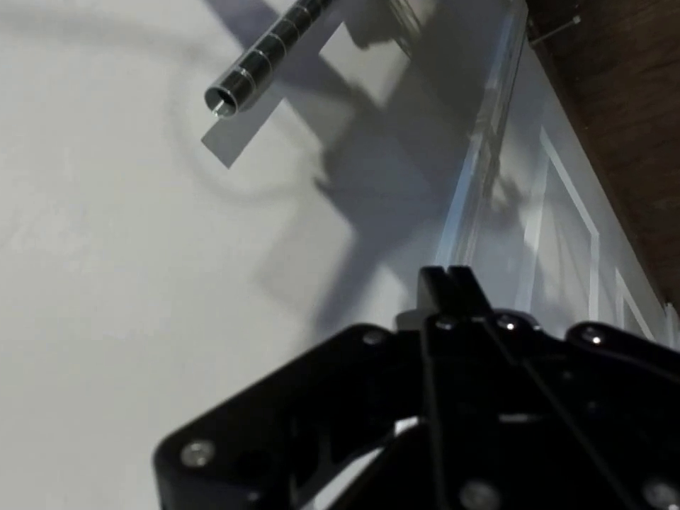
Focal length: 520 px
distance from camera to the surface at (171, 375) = 29.9 centimeters
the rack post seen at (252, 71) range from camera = 34.0 centimeters
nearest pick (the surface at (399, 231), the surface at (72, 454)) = the surface at (72, 454)
